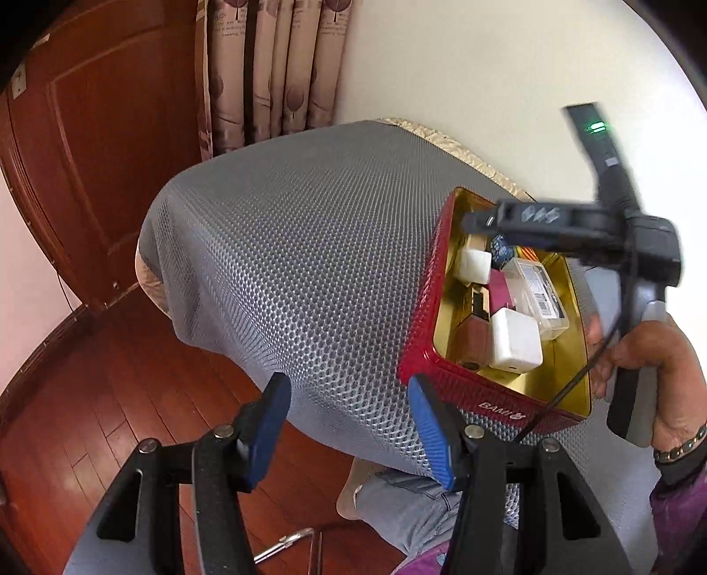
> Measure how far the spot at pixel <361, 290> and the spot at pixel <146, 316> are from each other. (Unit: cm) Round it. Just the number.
83
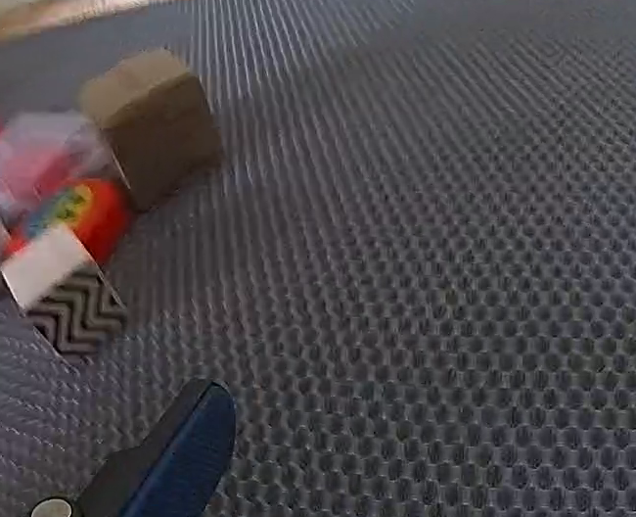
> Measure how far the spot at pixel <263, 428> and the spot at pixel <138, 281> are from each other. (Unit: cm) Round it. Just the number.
9
